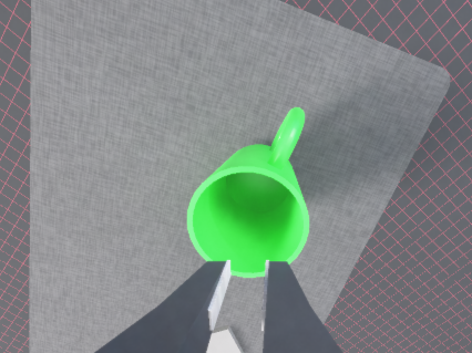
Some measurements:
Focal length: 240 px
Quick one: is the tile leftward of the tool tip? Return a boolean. true
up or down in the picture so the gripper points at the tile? down
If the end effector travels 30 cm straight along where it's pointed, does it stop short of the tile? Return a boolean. false
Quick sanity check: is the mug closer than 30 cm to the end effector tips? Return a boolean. true
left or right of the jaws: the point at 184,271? left
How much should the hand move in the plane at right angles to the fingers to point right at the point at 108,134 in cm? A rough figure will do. 14 left, then 5 up
